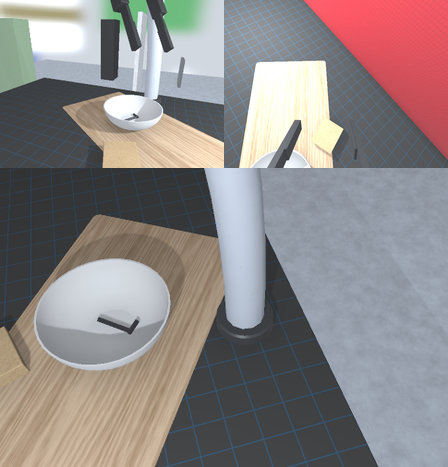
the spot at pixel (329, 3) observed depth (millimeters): 426
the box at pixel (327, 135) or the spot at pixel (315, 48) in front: box at pixel (327, 135)
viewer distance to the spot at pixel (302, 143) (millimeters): 362
